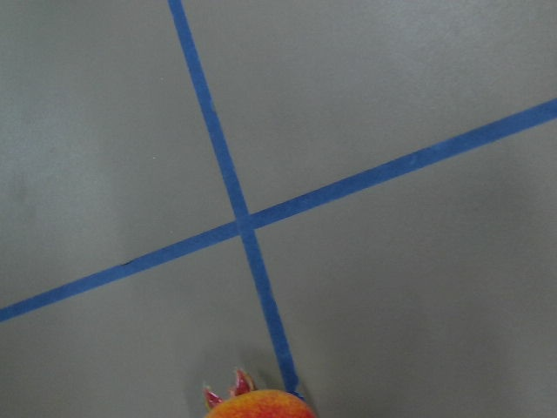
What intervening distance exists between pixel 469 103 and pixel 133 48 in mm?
239

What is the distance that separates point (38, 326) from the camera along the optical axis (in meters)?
0.308

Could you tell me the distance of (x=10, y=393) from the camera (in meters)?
0.311

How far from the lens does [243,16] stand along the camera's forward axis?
10.87 inches

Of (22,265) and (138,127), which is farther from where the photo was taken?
(22,265)

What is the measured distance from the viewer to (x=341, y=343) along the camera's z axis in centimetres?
23.4

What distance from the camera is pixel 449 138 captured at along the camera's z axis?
22.6cm

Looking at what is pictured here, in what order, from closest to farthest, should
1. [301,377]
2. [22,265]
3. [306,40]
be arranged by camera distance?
[301,377]
[306,40]
[22,265]

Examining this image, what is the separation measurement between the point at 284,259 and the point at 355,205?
0.055 metres

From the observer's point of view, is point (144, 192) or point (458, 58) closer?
point (458, 58)

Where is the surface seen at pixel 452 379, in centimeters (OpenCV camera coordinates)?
(9.3, 9.2, 21.4)

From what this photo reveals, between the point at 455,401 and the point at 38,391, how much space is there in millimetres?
292

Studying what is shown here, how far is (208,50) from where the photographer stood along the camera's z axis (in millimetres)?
282

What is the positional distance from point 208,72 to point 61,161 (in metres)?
0.140

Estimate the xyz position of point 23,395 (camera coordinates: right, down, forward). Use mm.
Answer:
(-196, 145, 307)

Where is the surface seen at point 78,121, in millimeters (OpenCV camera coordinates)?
(-157, -67, 314)

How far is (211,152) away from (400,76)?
0.428 ft

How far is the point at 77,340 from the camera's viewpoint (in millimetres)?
295

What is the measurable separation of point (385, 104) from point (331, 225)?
7.9 cm

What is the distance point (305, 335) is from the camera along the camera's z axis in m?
0.241

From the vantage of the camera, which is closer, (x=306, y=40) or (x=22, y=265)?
(x=306, y=40)

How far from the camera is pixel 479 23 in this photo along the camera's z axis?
0.745ft

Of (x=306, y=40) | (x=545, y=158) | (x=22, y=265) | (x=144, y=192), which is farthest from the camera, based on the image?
(x=22, y=265)
